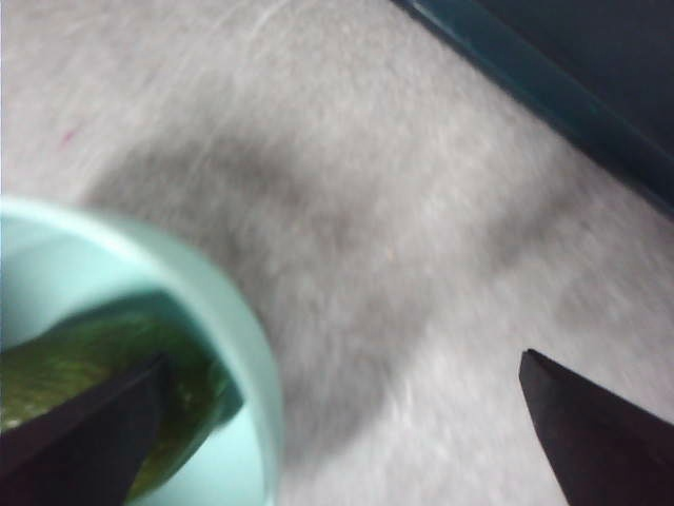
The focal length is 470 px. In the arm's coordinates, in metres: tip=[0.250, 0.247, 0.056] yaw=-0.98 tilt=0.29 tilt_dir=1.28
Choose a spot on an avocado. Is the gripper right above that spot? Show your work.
Avocado: at (96, 373)
Where the gripper would land: (364, 331)
Error right in the image: about -0.057 m
Error up in the image: about 0.001 m
Image right, in the arm's axes = (cos(yaw), sin(yaw)) = (cos(-0.98), sin(-0.98)) = (0.557, -0.830)
Image up, in the arm's axes = (-sin(yaw), cos(yaw)) = (0.830, 0.557)
Move = error right * image right + error up * image up = -0.057 * (0.557, -0.830) + 0.001 * (0.830, 0.557) = (-0.031, 0.048) m
Goal = tip + move = (0.250, 0.247) + (-0.031, 0.048) = (0.219, 0.295) m
Length of the move = sqrt((-0.031)^2 + 0.048^2) = 0.057 m
Lined up (within 0.02 m)? 0.057 >= 0.02, so no
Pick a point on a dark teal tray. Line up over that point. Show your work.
Dark teal tray: at (569, 74)
Where the gripper would land: (364, 331)
Error right in the image: about 0.053 m
Error up in the image: about 0.076 m
Image right, in the arm's axes = (cos(yaw), sin(yaw)) = (cos(-0.98), sin(-0.98)) = (0.557, -0.830)
Image up, in the arm's axes = (-sin(yaw), cos(yaw)) = (0.830, 0.557)
Move = error right * image right + error up * image up = 0.053 * (0.557, -0.830) + 0.076 * (0.830, 0.557) = (0.093, -0.002) m
Goal = tip + move = (0.250, 0.247) + (0.093, -0.002) = (0.343, 0.245) m
Length of the move = sqrt(0.093^2 + (-0.002)^2) = 0.093 m
Lined up already (within 0.02 m)? 0.093 >= 0.02, so no
